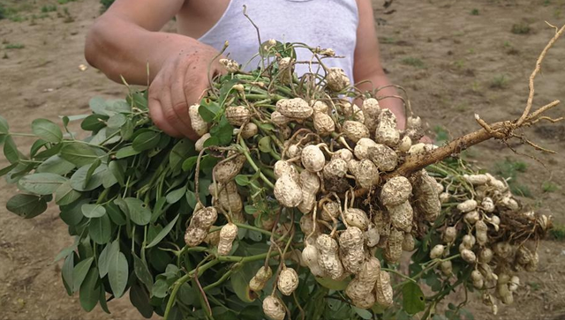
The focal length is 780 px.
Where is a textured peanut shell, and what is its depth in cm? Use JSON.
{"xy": [425, 196], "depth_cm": 73.1}
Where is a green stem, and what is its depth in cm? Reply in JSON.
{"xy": [254, 165], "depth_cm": 72.7}
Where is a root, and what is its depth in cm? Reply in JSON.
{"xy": [488, 129], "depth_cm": 68.4}
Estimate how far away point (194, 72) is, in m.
0.833
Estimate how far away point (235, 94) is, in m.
0.773
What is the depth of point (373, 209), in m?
0.720
